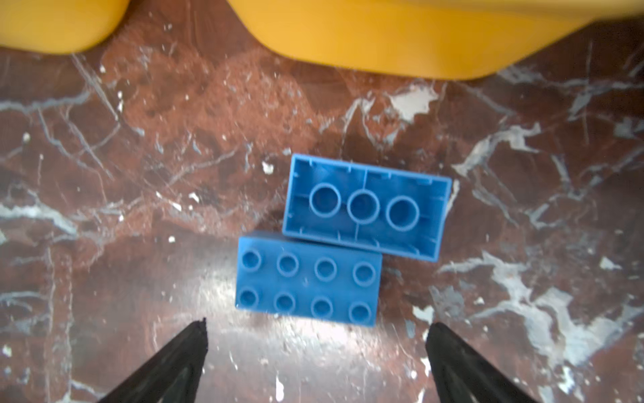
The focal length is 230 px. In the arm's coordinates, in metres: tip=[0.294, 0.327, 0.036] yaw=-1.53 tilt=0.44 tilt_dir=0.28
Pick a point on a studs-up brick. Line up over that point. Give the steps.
Studs-up brick: pixel (308, 278)
Where the gripper would land: (312, 324)
Gap right in the image ~ -0.002 m
Gap up in the image ~ 0.019 m
Image right, in the arm's axes = (cos(yaw), sin(yaw)) = (cos(-1.53), sin(-1.53)) = (0.041, -0.999)
Image up, in the arm's axes = (-sin(yaw), cos(yaw)) = (0.999, 0.041)
Move = gap right * image right + gap up * image up = -0.002 * (0.041, -0.999) + 0.019 * (0.999, 0.041) = (0.019, 0.003) m
Target = tip + move = (0.294, 0.327) + (0.019, 0.003) = (0.313, 0.330) m
Length of the move = sqrt(0.019**2 + 0.003**2) = 0.019 m
Lined up before moving (within 0.02 m)? 0.019 < 0.02, so yes
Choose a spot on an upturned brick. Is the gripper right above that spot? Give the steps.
Upturned brick: pixel (364, 207)
Where the gripper would land: (312, 324)
Gap right in the image ~ 0.022 m
Gap up in the image ~ 0.049 m
Image right, in the arm's axes = (cos(yaw), sin(yaw)) = (cos(-1.53), sin(-1.53)) = (0.041, -0.999)
Image up, in the arm's axes = (-sin(yaw), cos(yaw)) = (0.999, 0.041)
Move = gap right * image right + gap up * image up = 0.022 * (0.041, -0.999) + 0.049 * (0.999, 0.041) = (0.050, -0.020) m
Target = tip + move = (0.294, 0.327) + (0.050, -0.020) = (0.344, 0.307) m
Length of the move = sqrt(0.050**2 + (-0.020)**2) = 0.054 m
Lined up (within 0.02 m)? 0.054 >= 0.02, so no
